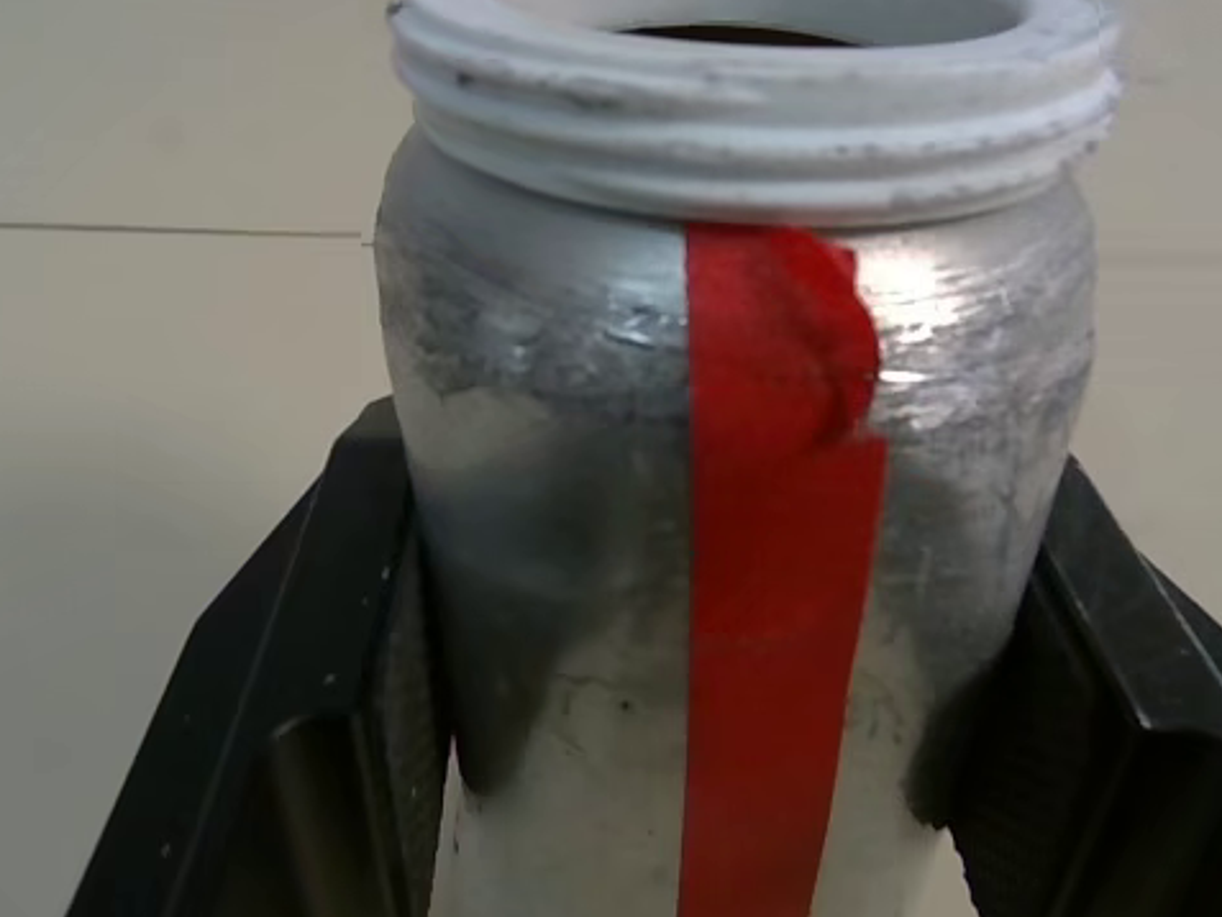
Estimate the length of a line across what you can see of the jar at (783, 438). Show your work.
Physical span ≈ 4.1 cm
Endpoints: (406, 438), (1067, 438)
Apparent span = 1067 − 406 = 661 px
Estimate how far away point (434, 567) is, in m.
0.068
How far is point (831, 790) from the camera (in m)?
0.065
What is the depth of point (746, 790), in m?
0.064
